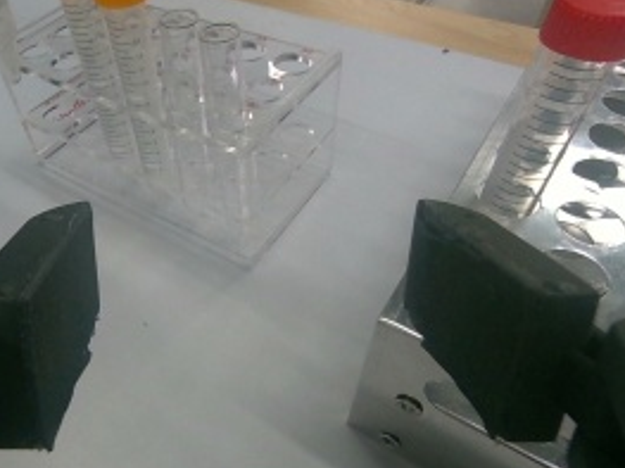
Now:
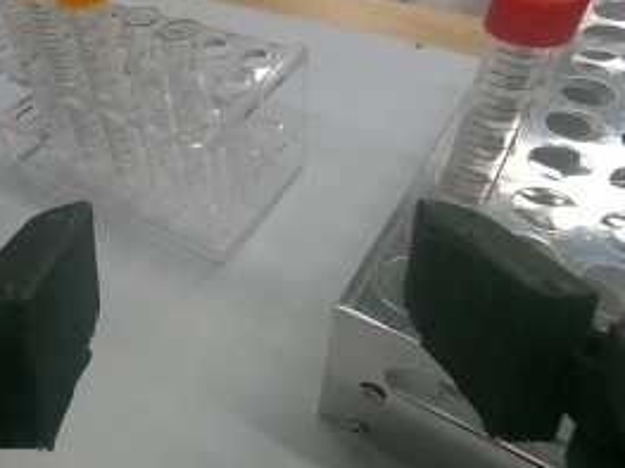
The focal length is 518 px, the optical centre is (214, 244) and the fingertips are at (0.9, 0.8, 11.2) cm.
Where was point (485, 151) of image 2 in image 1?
[527, 163]
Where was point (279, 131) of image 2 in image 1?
[309, 136]
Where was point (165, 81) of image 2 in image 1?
[199, 84]
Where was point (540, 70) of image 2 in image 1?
[593, 83]
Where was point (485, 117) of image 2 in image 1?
[532, 129]
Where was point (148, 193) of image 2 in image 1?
[175, 195]
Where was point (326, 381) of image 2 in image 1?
[360, 391]
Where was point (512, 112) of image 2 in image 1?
[559, 125]
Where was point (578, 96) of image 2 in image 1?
[620, 107]
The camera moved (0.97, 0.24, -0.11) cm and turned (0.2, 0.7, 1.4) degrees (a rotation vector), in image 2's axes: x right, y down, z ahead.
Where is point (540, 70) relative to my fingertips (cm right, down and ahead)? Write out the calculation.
Same point in image 1: (593, 83)
Lens distortion: small
With the camera's turn undone = (593, 83) rotated by (-0.2, -0.7, -1.4) degrees = (579, 77)
Shift in x = 579 − 540 = 39 px
Pixels from centre = 579 − 214 = 365 px
Depth = (focal length × move right − pixels from centre × move ahead) / shift = (518 × 0.97 − 365 × (-0.11)) / 39 = (502.46 − (-40.15)) / 39 = 542.61 / 39 = 13.9 cm
Right of the camera ≈ 8.9 cm
Down from the camera ≈ -4.7 cm
From the fingertips = (right, down, depth) − fingertips = (8.9, -4.7, 13.9) − (0.9, 0.8, 11.2) = (8.0, -5.5, 2.7) cm
Between the fingers? no
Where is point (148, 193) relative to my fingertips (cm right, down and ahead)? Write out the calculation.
Same point in image 1: (175, 195)
Lens distortion: small
With the camera's turn undone = (175, 195) rotated by (-0.2, -0.7, -1.4) degrees = (167, 198)
Shift in x = 167 − 148 = 19 px
Pixels from centre = 167 − 214 = -47 px
Depth = (focal length × move right − pixels from centre × move ahead) / shift = (518 × 0.97 − (-47) × (-0.11)) / 19 = (502.46 − 5.17) / 19 = 497.29 / 19 = 26.2 cm
Right of the camera = (x − centre x) × depth / focal length = (148 − 214) × 26.2 / 518 = -3.3 cm
Down from the camera = (y − centre y) × depth / focal length = (193 − 244) × 26.2 / 518 = -2.6 cm
From the fingertips = (right, down, depth) − fingertips = (-3.3, -2.6, 26.2) − (0.9, 0.8, 11.2) = (-4.2, -3.4, 15.0) cm
Between the fingers? no
